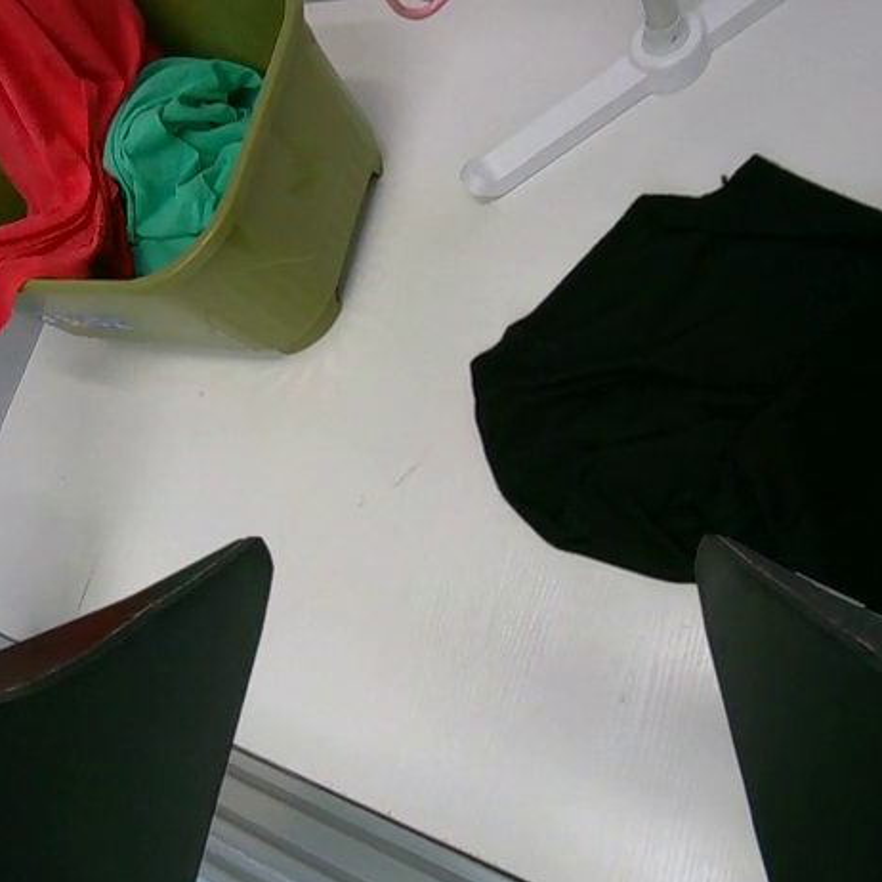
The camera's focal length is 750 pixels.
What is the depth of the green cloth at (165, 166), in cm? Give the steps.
True size ≈ 17.5 cm
Edges: (134, 260), (201, 59)
Size in pixels = √((201 - 134)² + (260 - 59)²) = 212 px
Distance = focal length · true size / size in pixels = 750 · 17.5 / 212 = 61.9 cm
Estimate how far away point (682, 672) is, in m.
0.462
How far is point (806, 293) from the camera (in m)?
0.493
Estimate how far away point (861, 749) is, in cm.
8.6
